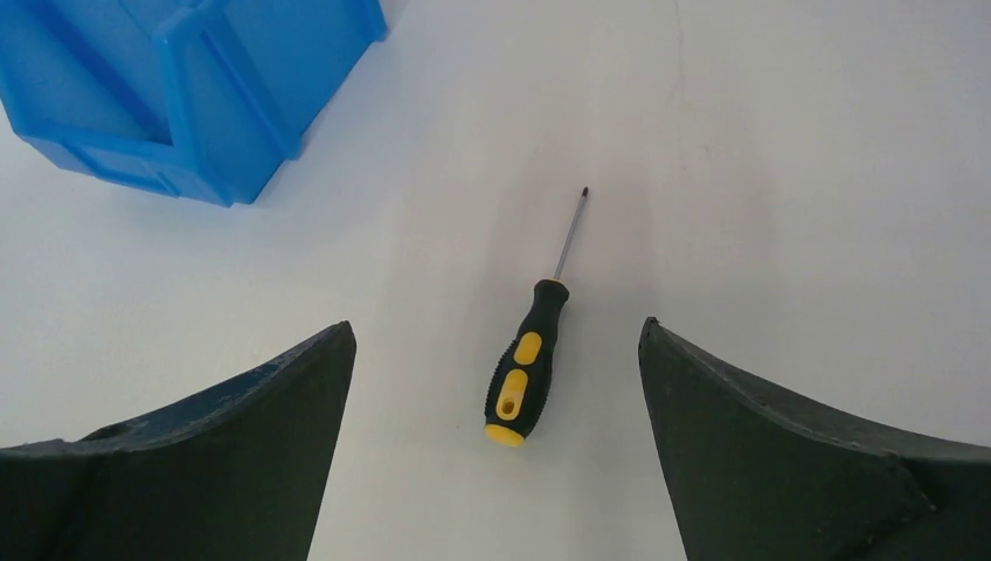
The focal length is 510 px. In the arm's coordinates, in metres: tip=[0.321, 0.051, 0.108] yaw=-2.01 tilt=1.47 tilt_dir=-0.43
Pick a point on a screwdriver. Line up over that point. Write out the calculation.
Screwdriver: pixel (521, 379)
Spot straight below the gripper: (521, 417)
Error right in the image ≈ 0.000 m
Error up in the image ≈ 0.016 m
Image right, in the arm's axes = (cos(yaw), sin(yaw)) = (cos(-2.01), sin(-2.01)) = (-0.425, -0.905)
Image up, in the arm's axes = (-sin(yaw), cos(yaw)) = (0.905, -0.425)
Move = error right × image right + error up × image up = 0.000 × (-0.425, -0.905) + 0.016 × (0.905, -0.425) = (0.014, -0.007) m
New position = tip + move = (0.321, 0.051) + (0.014, -0.007) = (0.335, 0.044) m
Distance to move = √(0.014² + (-0.007)²) = 0.016 m
Already lined up (within 0.02 m)? 0.016 < 0.02, so yes
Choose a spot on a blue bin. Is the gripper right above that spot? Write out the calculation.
Blue bin: pixel (166, 94)
Spot straight below the gripper: (521, 417)
Error right in the image ≈ -0.173 m
Error up in the image ≈ 0.155 m
Image right, in the arm's axes = (cos(yaw), sin(yaw)) = (cos(-2.01), sin(-2.01)) = (-0.425, -0.905)
Image up, in the arm's axes = (-sin(yaw), cos(yaw)) = (0.905, -0.425)
Move = error right × image right + error up × image up = -0.173 × (-0.425, -0.905) + 0.155 × (0.905, -0.425) = (0.214, 0.091) m
New position = tip + move = (0.321, 0.051) + (0.214, 0.091) = (0.535, 0.142) m
Distance to move = √(0.214² + 0.091²) = 0.233 m
Lined up (within 0.02 m)? 0.233 ≥ 0.02, so no
